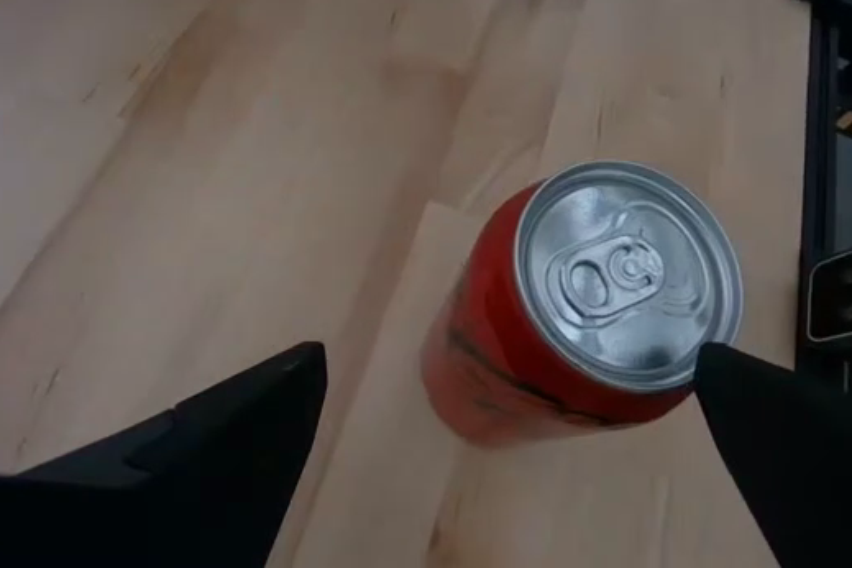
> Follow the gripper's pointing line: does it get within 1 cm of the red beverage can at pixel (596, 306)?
no
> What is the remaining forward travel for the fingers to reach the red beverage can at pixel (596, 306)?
Roughly 0.3 in ahead of the tips.
